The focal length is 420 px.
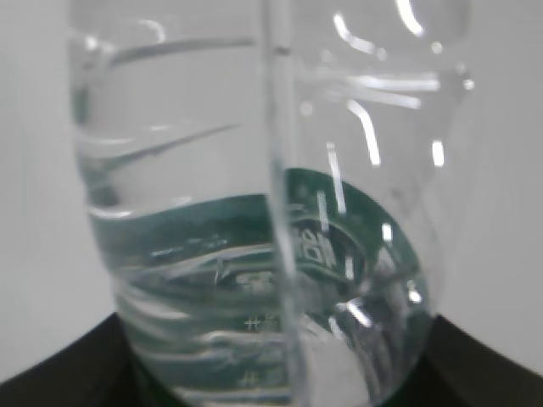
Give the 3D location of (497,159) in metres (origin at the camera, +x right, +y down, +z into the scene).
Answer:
(0.134, -0.017, 0.251)

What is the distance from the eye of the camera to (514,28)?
25.9 centimetres

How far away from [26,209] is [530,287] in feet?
1.013

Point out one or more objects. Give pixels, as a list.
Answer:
- bottle (271, 211)

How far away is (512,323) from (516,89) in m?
0.137

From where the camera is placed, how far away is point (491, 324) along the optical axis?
0.235 m

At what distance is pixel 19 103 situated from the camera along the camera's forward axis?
0.273 meters

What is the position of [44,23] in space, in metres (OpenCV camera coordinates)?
(-0.167, -0.120, 0.306)

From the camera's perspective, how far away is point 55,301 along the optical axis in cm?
27.9

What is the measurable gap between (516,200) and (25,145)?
0.307 meters

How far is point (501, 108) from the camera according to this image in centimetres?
25.4

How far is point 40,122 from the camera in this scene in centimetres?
29.4

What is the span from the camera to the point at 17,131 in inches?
10.62

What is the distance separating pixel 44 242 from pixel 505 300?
0.288 metres

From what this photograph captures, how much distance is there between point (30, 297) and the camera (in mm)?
268
